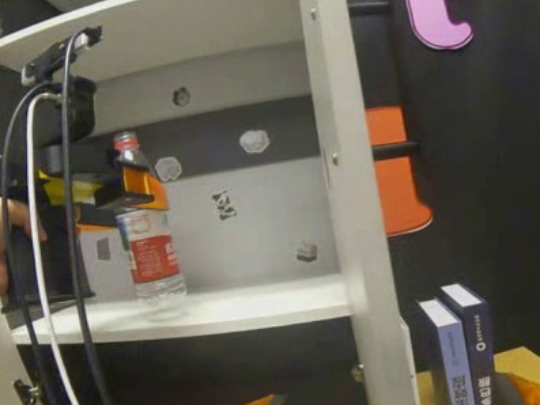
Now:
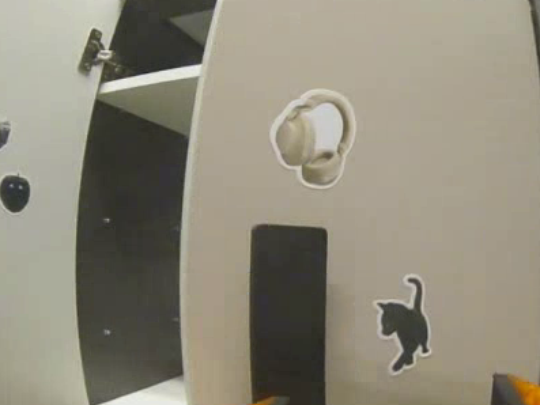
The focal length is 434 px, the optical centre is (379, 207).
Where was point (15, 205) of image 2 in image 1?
out of view
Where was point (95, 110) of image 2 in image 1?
out of view
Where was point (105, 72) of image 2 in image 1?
out of view
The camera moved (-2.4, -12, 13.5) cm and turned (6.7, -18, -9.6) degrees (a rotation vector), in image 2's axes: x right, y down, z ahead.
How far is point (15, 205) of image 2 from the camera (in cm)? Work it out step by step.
In image 1: out of view, so can't triangulate
Depth ≈ 31.6 cm
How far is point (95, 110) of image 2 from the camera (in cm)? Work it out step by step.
In image 1: out of view, so can't triangulate
Depth ≈ 43.2 cm
